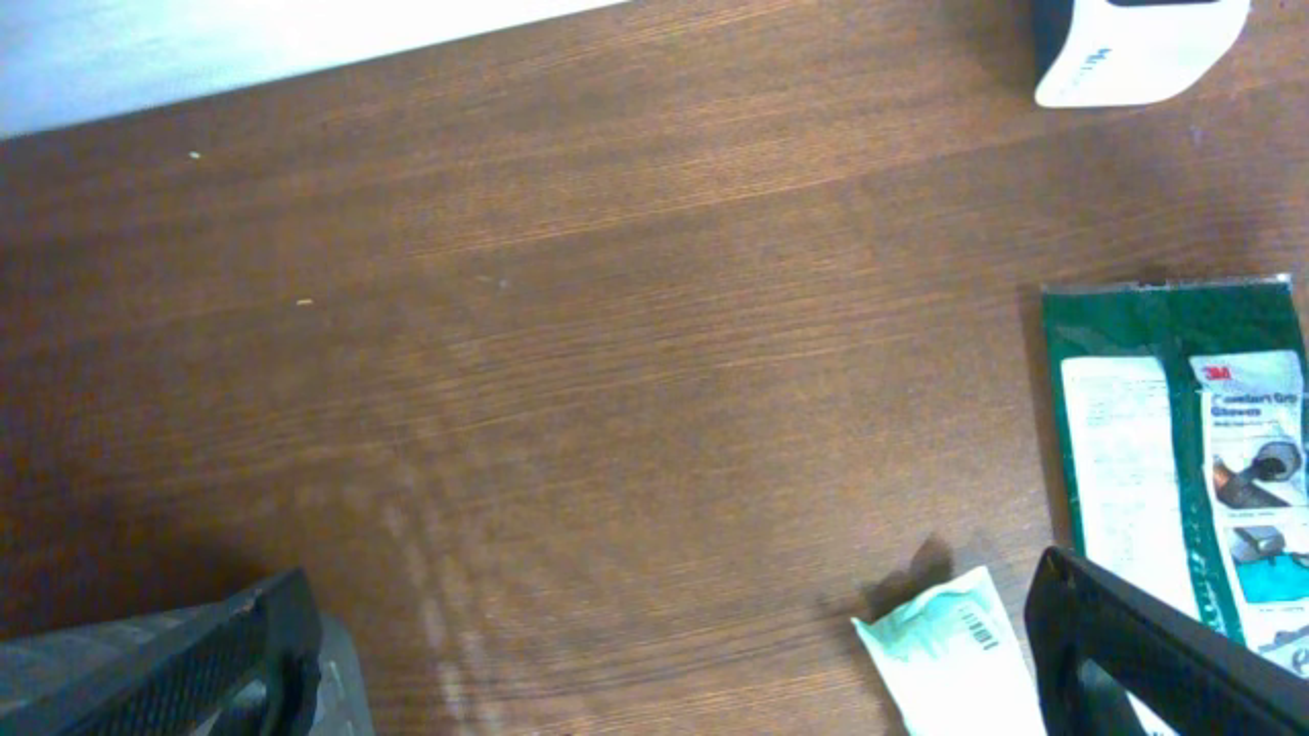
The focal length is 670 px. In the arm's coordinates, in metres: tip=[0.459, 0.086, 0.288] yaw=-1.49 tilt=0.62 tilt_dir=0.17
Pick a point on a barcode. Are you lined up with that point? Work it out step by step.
Barcode: at (974, 624)
Spot straight below the gripper: (685, 507)
Gap right in the picture ≈ 0.151 m
Gap up in the picture ≈ -0.056 m
Picture right, in the arm's axes = (cos(yaw), sin(yaw)) = (cos(-1.49), sin(-1.49)) = (0.081, -0.997)
Picture up, in the arm's axes = (-sin(yaw), cos(yaw)) = (0.997, 0.081)
Move = gap right · picture right + gap up · picture up = 0.151 · (0.081, -0.997) + (-0.056) · (0.997, 0.081) = (-0.044, -0.155) m
Goal = tip + move = (0.459, 0.086) + (-0.044, -0.155) = (0.415, -0.069) m
Length of the move = √((-0.044)² + (-0.155)²) = 0.161 m
Lined up (within 0.02 m)? 0.161 ≥ 0.02, so no
